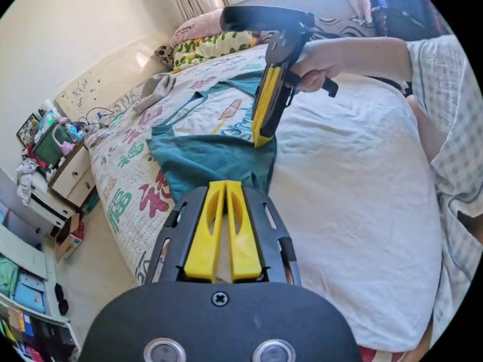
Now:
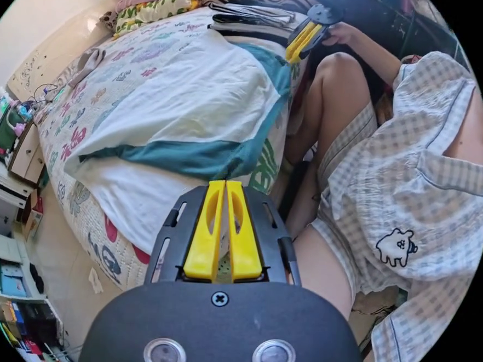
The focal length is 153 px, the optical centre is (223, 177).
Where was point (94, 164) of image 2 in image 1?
hidden
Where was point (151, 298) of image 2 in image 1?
on the gripper
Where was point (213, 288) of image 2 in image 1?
on the gripper
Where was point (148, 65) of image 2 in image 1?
hidden
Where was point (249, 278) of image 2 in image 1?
on the gripper
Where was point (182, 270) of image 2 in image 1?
on the gripper
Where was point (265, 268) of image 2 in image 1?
on the gripper
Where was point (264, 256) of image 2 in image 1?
on the gripper
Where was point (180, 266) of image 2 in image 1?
on the gripper
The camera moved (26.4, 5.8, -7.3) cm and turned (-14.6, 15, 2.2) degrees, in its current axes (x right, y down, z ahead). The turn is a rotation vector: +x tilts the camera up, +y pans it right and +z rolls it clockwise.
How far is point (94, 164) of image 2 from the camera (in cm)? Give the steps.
Same point in image 1: hidden, so can't triangulate
Depth by eye ≈ 24.8 cm
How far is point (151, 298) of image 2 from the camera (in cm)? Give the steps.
Same point in image 1: it moves with the camera, so can't triangulate
Depth by eye ≈ 4.3 cm
